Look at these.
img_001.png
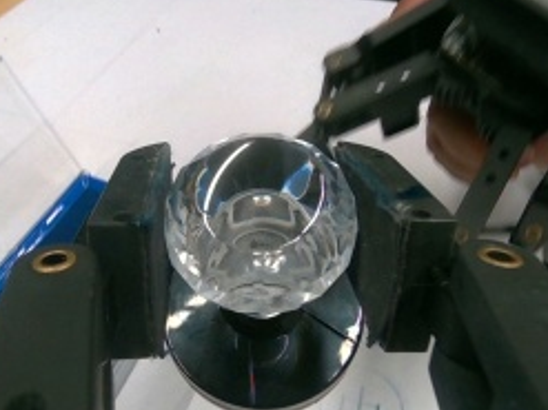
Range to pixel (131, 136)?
34.9 cm
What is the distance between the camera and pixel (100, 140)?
34.4 cm
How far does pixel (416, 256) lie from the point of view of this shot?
8.2 cm
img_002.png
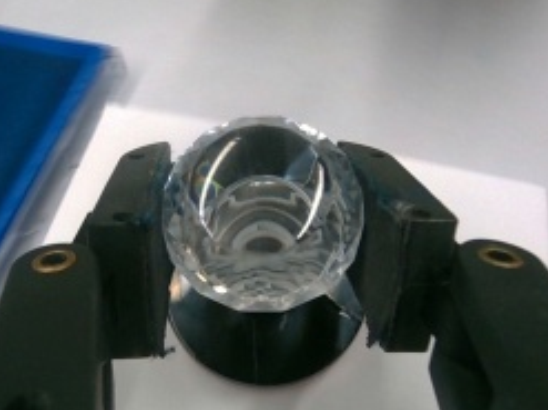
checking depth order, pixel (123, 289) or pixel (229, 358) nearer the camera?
Pixel (123, 289)
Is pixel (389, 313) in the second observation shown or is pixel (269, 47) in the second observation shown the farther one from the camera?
Pixel (269, 47) in the second observation shown
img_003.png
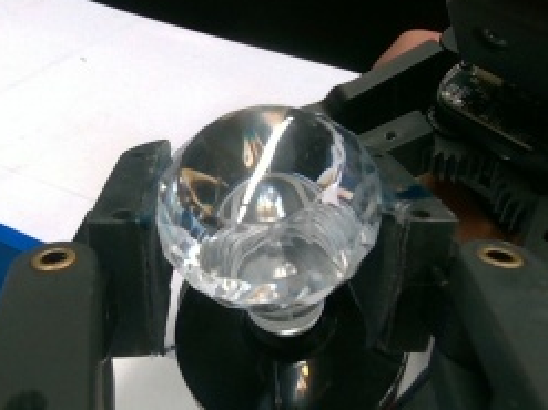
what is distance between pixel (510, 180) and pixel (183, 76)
32.0 cm
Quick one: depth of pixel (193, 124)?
34.5 cm
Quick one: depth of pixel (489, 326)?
6.6 cm
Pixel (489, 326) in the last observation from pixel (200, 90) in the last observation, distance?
35.4 cm
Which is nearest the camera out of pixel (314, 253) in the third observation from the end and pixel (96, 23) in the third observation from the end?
Pixel (314, 253) in the third observation from the end
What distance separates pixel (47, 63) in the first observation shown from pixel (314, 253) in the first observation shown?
40.3 cm
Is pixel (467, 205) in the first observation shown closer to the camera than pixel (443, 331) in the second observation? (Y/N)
N
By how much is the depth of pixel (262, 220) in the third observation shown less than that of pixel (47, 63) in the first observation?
32.6 cm
